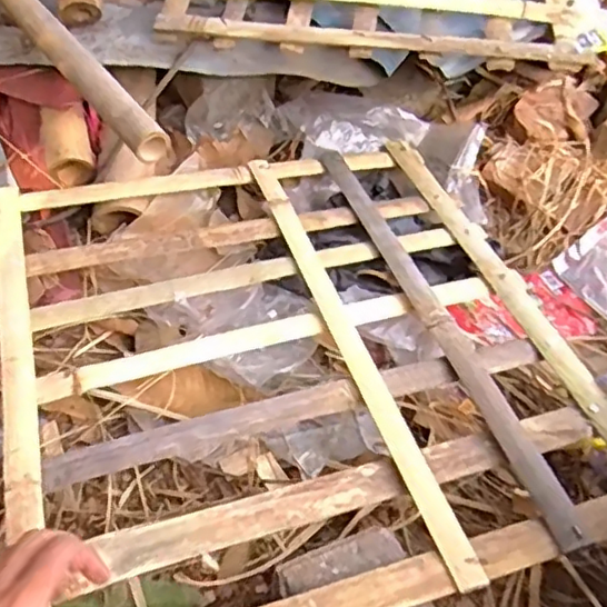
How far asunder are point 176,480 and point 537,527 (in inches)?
11.99

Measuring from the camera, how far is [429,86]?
3.215 ft

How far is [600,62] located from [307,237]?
52.0cm

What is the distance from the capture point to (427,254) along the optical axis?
81.7 cm

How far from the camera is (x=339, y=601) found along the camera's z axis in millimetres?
513

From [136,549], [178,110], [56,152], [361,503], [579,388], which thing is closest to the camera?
[136,549]

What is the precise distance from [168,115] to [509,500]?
639 millimetres

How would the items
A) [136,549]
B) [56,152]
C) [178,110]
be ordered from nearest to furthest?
[136,549], [56,152], [178,110]

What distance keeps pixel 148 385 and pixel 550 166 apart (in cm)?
57.9

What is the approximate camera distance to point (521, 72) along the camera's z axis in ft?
3.146

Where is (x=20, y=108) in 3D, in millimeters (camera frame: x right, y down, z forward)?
(-378, -260, 904)

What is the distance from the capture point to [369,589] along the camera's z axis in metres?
0.523

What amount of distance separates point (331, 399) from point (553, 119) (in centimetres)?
55.1

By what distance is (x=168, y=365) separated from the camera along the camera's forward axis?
0.647 m

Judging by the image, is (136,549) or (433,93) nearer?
(136,549)

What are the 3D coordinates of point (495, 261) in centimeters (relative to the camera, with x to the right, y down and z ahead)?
(21.0, -4.7, 79.0)

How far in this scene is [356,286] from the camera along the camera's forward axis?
29.77 inches

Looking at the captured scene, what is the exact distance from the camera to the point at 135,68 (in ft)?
3.056

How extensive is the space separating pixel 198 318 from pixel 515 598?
0.373m

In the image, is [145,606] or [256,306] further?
[256,306]

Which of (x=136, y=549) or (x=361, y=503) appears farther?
(x=361, y=503)

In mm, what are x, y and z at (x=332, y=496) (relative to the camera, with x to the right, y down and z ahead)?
(22, 152, 577)

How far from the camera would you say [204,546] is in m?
0.536
